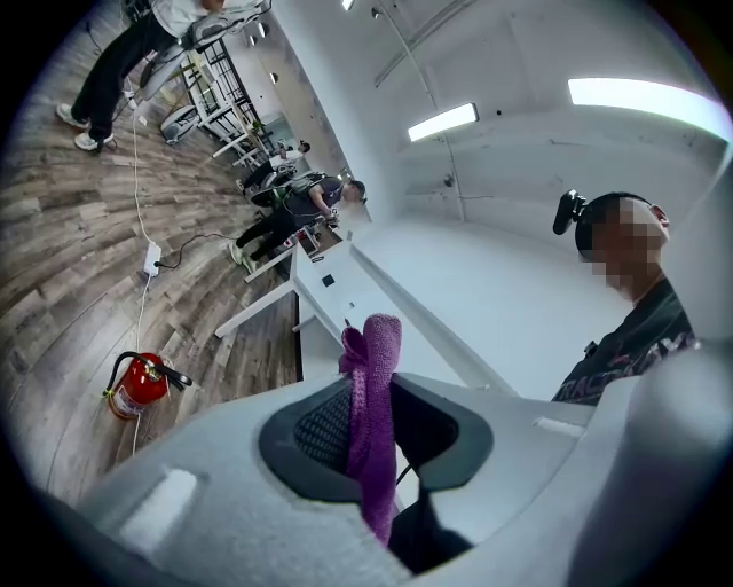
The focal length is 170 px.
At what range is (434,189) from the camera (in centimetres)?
276.2

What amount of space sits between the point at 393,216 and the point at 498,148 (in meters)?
2.54

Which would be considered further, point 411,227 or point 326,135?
point 326,135

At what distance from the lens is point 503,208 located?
1.70 metres

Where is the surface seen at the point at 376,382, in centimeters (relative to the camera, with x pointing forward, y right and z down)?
(9.7, 0.5, 5.7)

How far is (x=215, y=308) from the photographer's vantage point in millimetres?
1055

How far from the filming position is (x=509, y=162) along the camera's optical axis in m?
1.39

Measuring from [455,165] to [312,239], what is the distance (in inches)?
148.69

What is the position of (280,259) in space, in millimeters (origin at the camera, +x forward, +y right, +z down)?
(1713, -941, -308)

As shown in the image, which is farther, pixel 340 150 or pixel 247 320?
pixel 340 150

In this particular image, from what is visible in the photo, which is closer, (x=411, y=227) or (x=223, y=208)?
(x=223, y=208)

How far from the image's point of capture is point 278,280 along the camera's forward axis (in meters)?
2.73

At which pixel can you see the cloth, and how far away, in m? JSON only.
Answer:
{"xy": [378, 345], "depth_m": 0.105}

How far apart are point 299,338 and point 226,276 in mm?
1125

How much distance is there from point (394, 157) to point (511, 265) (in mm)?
3227

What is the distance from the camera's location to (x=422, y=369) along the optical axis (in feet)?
3.96

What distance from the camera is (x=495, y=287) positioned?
1.34 m

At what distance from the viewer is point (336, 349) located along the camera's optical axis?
1706 millimetres

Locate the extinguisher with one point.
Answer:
[135, 384]
